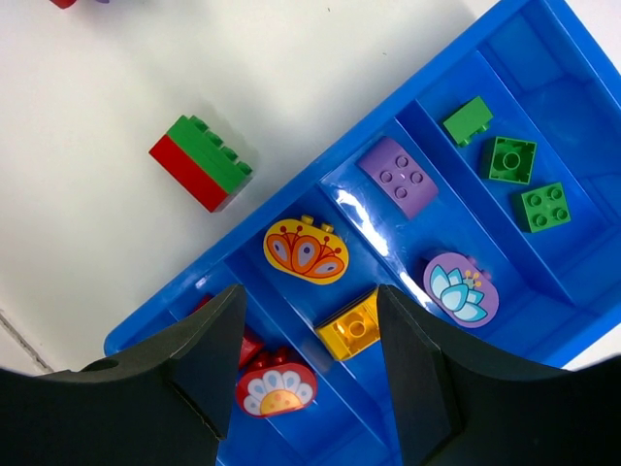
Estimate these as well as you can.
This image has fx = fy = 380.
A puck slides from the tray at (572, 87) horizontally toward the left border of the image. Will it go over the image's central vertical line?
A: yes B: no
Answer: A
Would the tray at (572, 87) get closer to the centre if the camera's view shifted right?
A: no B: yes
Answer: B
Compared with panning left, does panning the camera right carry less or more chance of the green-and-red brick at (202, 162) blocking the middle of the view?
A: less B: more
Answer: A
